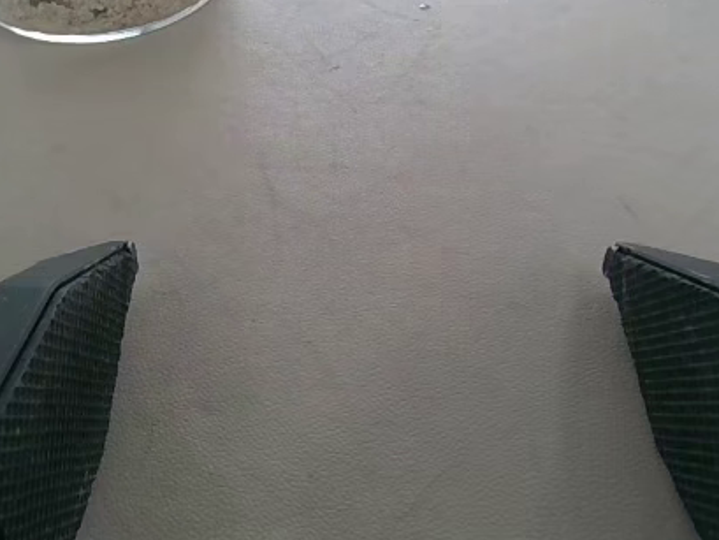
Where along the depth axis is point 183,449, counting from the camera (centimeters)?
~9 cm.

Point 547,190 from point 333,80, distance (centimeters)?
~5 cm.

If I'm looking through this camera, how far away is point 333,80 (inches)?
~5 in.

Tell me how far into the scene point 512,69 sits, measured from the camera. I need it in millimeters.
~141 mm.

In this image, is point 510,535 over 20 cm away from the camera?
No.

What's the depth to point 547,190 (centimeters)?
~12 cm.

